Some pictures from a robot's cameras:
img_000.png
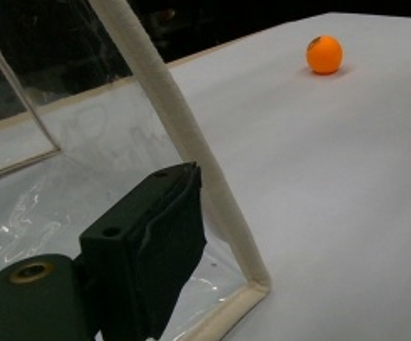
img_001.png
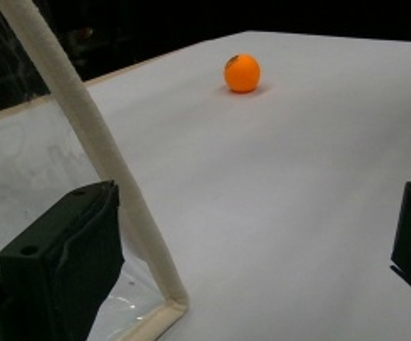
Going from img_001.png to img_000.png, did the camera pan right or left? left
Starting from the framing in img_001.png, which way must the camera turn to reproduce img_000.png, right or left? left
